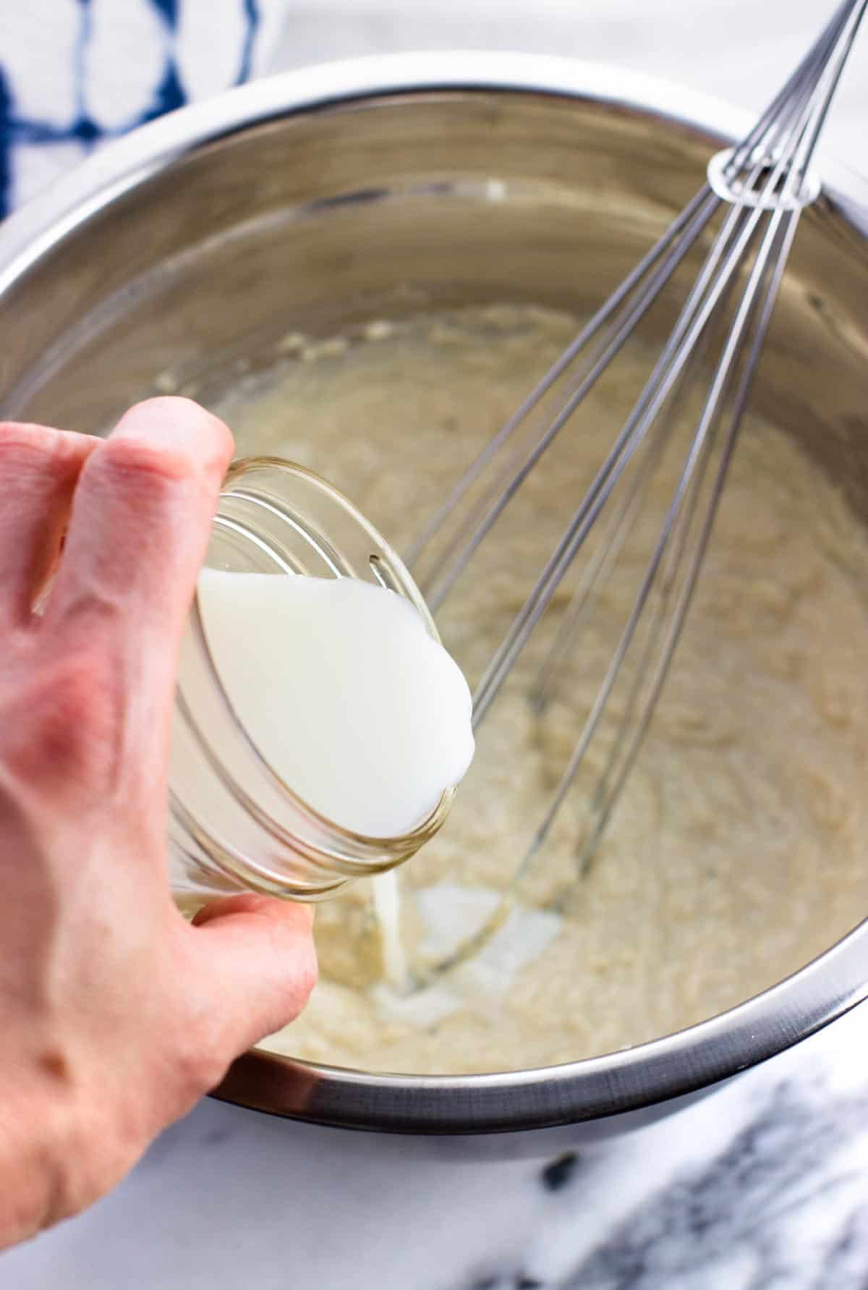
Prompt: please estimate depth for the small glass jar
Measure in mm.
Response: 282

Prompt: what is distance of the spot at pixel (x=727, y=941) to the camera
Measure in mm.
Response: 400

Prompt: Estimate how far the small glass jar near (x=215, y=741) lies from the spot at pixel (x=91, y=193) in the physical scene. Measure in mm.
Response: 146

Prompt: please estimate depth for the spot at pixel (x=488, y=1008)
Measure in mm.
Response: 399

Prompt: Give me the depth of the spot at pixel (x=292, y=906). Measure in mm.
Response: 298

